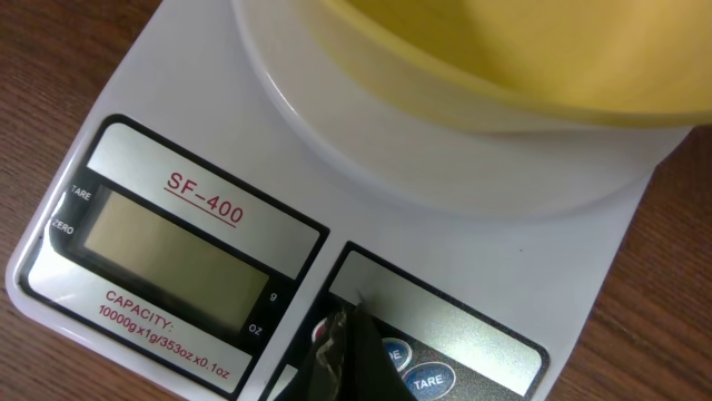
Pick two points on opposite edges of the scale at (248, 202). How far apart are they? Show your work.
Physical size: about 15.4 cm
Edge pixels: (71, 146), (588, 311)
Size in pixels = sqrt((588 - 71)^2 + (311 - 146)^2) = 543 px
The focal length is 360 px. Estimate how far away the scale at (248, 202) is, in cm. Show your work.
Depth = focal length * physical size / size in pixels = 360 * 15.4 / 543 = 10.2 cm
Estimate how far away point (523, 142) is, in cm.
8.9
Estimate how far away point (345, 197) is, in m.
0.100
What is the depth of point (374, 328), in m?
0.081
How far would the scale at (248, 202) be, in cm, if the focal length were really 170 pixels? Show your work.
Depth = focal length * physical size / size in pixels = 170 * 15.4 / 543 = 4.8 cm
